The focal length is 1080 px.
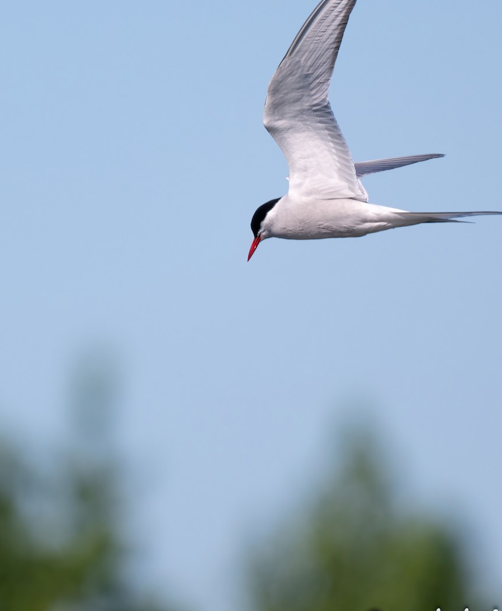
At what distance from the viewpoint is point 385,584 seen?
1866 cm

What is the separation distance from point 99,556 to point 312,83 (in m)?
16.1

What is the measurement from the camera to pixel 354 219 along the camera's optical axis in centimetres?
857

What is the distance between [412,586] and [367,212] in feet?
37.4

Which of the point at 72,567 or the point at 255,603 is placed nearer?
the point at 255,603

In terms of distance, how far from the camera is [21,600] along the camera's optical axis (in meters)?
22.7

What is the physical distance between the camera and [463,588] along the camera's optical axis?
19.3 metres

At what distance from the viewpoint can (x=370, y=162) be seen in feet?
35.2

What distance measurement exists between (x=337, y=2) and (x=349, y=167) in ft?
5.56

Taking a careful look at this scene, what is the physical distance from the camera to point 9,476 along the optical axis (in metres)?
23.7

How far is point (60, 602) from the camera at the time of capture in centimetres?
2237

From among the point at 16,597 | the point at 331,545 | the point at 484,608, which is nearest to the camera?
the point at 484,608

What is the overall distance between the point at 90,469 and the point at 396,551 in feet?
24.4

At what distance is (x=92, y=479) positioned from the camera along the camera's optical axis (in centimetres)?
2347

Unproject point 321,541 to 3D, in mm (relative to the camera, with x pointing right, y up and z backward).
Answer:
(1277, -4289, -19682)

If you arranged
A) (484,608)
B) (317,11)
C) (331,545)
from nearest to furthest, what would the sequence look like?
(317,11) → (484,608) → (331,545)

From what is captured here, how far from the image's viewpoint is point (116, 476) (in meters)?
23.3

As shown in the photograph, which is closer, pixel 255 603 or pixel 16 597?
pixel 255 603

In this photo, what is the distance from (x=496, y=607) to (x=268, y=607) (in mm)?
7162

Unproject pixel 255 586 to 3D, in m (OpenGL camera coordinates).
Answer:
(0.07, -4.62, -17.78)

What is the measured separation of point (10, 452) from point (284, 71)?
56.4ft

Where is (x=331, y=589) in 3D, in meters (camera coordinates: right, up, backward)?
(1.46, -5.15, -19.63)

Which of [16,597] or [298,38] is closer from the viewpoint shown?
[298,38]
